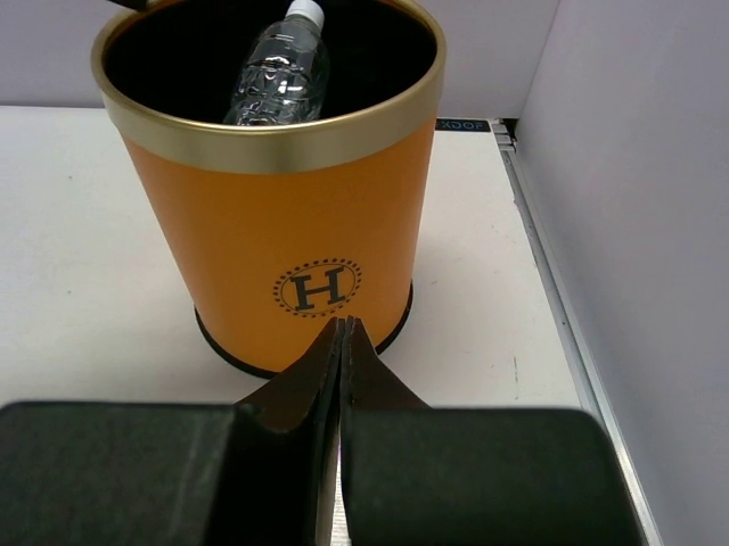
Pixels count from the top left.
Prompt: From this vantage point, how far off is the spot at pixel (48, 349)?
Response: approx. 16.8 in

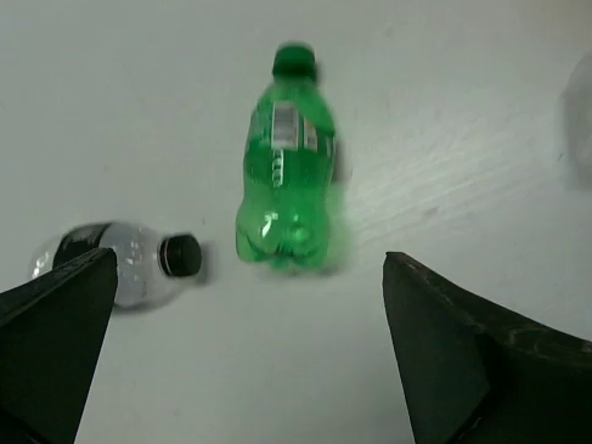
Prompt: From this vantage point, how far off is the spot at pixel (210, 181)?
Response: approx. 14.7 in

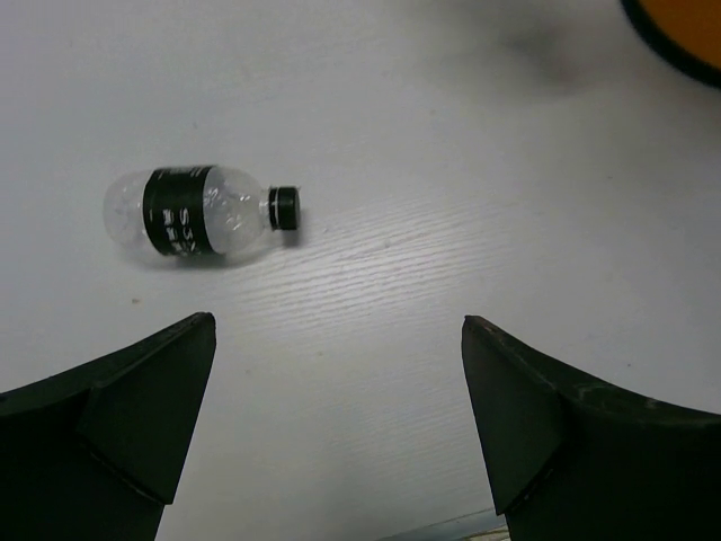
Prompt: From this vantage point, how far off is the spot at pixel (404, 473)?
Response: approx. 12.1 in

